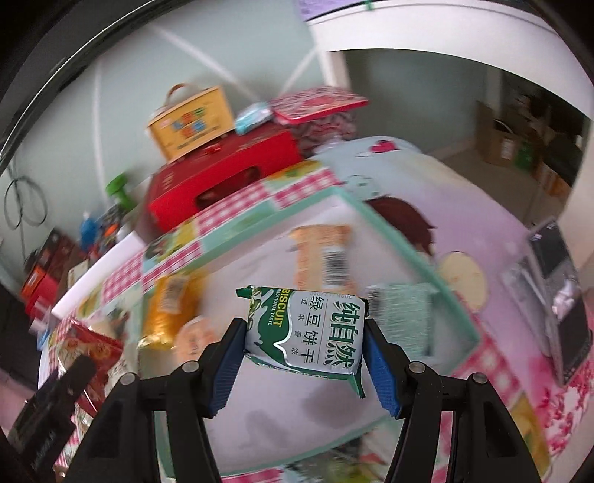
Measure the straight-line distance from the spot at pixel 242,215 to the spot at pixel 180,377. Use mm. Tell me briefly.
I get 274 mm.
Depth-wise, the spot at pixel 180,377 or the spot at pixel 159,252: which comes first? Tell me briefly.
The spot at pixel 180,377, it seems.
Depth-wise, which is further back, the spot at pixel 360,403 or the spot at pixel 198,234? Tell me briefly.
I'd go with the spot at pixel 198,234.
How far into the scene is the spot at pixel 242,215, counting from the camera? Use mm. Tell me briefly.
315 mm or so.
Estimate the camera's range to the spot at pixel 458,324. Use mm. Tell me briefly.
146 mm.
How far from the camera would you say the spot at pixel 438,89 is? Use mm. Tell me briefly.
About 687 mm.
